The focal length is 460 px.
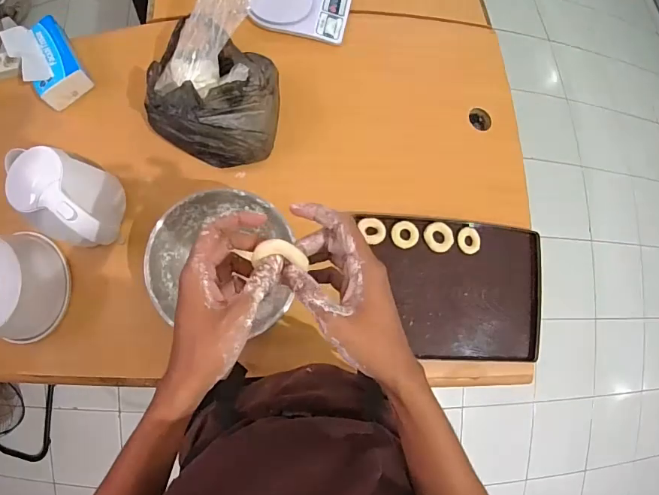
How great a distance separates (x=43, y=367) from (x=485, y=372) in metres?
0.83

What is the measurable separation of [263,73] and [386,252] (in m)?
0.36

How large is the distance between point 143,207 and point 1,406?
43.57 inches

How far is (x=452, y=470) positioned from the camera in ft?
1.22

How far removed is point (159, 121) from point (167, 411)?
1.903 ft

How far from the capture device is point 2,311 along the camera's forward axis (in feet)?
2.01

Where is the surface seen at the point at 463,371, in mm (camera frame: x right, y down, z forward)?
(246, 210, 785)

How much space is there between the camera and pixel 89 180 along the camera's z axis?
0.64m

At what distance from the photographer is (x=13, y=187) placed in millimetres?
565

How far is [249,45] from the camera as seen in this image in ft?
2.73

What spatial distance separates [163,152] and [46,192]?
0.925 ft

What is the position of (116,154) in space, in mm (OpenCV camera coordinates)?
(-392, -190, 803)

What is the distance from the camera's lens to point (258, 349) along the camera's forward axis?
2.533ft

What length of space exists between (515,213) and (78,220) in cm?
74.7

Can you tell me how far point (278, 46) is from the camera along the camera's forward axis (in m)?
0.83

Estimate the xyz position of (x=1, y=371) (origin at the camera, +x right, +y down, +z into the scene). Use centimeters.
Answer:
(-64.2, 22.6, 72.1)

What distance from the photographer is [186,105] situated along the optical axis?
68.6cm

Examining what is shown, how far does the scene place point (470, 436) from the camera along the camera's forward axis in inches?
57.96
